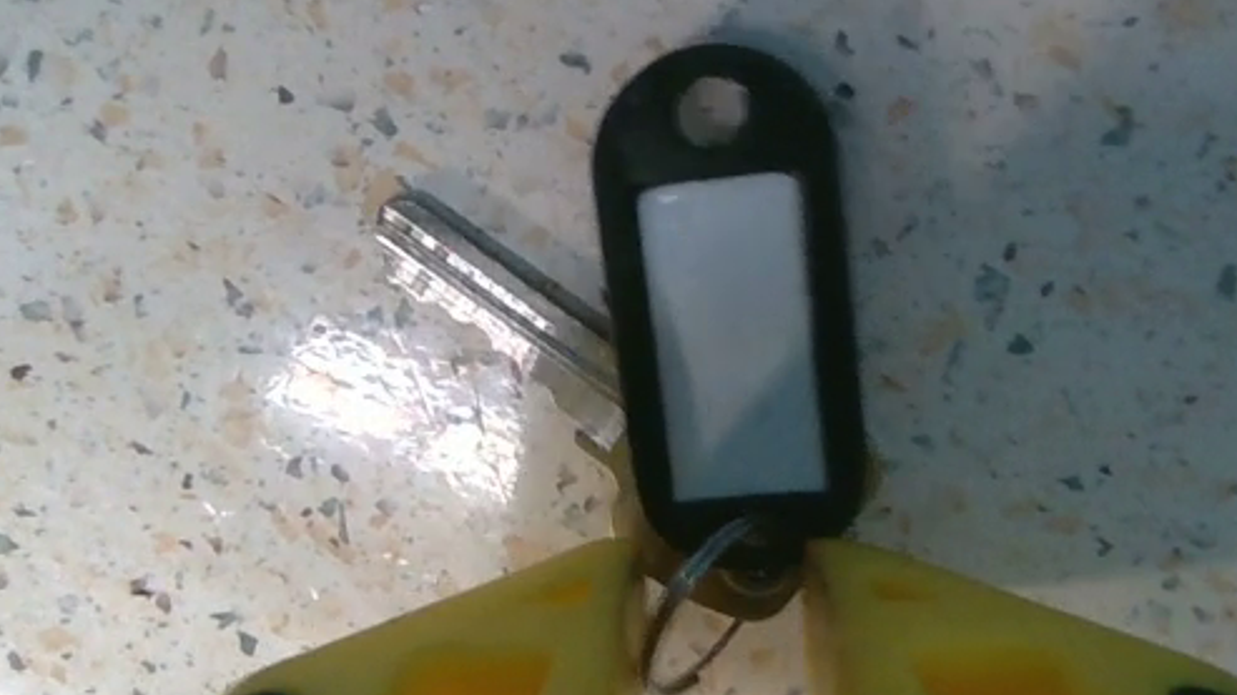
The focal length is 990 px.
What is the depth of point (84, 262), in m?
0.098
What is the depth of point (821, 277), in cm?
8.6
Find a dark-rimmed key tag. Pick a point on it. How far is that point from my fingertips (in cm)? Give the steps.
Where the fingertips would meet: at (726, 590), depth ≈ 9.3 cm
Dark-rimmed key tag: at (716, 171), depth ≈ 8.6 cm
Forward = object depth − fingertip depth = 8.6 − 9.3 = -0.7 cm
Right of the fingertips ≈ -0.1 cm
Down from the fingertips ≈ -3.9 cm
Distance = √(forward² + right² + down²) = √((-0.7)² + (-0.1)² + (-3.9)²) = 4.0 cm
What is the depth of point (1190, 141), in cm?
8.5
